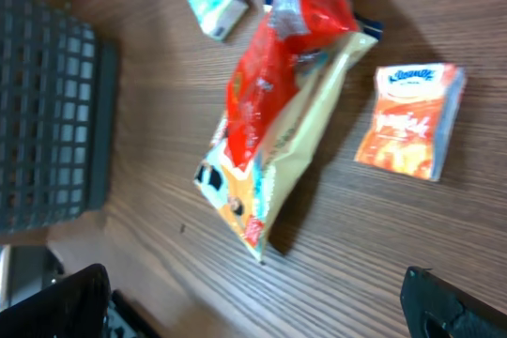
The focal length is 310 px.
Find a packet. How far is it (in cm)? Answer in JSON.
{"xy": [403, 148], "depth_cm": 19.9}
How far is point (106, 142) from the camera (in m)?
0.55
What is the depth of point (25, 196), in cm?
45.9
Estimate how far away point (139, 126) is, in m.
0.49
